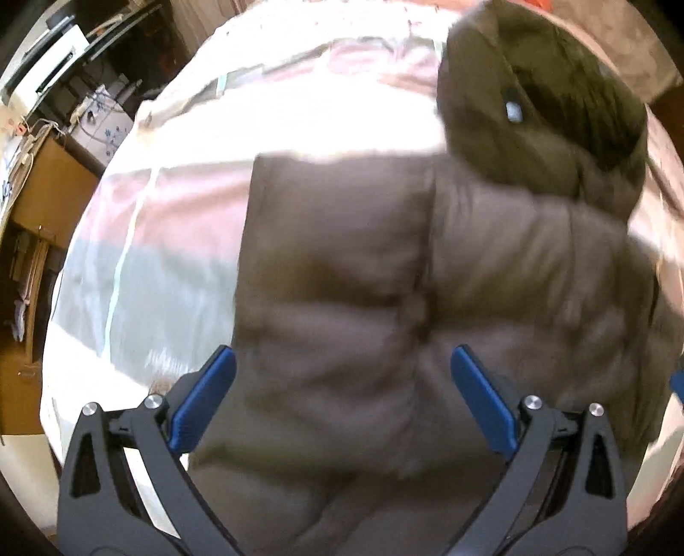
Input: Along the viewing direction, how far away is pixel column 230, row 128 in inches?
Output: ~11.6 in
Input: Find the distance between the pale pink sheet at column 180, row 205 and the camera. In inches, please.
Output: ~10.6 in
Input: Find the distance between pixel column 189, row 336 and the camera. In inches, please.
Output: ~9.0 in
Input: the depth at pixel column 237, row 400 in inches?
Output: ~6.9 in
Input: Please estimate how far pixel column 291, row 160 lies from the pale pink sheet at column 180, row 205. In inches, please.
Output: ~6.4 in
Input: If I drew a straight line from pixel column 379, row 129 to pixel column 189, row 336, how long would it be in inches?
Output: ~12.2 in
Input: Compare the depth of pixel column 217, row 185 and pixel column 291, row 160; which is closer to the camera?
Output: pixel column 291, row 160
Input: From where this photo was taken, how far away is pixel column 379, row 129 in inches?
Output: ~10.8 in
